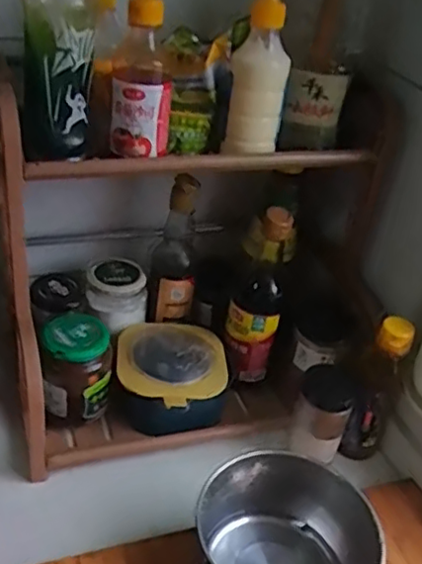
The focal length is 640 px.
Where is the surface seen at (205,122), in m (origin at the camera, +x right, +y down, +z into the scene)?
(-0.006, -0.162, 0.655)

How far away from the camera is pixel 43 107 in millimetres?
573

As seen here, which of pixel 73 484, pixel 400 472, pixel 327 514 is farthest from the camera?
pixel 400 472

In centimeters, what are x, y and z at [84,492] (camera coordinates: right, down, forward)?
(-12.5, 20.8, 62.9)

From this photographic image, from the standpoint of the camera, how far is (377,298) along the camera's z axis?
0.745 meters

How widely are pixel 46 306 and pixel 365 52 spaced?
415mm

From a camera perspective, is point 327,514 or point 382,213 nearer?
point 327,514

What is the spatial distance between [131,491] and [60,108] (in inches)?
14.99

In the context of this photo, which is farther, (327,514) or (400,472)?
(400,472)

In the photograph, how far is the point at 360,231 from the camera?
75.1cm

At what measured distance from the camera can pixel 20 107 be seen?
570 mm

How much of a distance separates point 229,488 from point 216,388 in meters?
0.126

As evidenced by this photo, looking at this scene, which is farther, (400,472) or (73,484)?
(400,472)

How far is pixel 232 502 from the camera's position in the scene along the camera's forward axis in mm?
582

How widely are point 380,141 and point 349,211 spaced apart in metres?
0.090

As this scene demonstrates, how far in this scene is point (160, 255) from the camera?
728 millimetres

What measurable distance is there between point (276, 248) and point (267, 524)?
0.286 metres

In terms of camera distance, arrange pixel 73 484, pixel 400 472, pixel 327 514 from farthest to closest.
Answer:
pixel 400 472
pixel 73 484
pixel 327 514

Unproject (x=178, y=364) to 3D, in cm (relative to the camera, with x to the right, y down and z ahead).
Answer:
(-3.5, 8.8, 68.7)

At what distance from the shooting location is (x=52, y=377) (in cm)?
62.5

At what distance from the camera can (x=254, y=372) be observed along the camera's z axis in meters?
0.739

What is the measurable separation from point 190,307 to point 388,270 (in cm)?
23.5

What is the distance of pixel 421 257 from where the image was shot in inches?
27.70
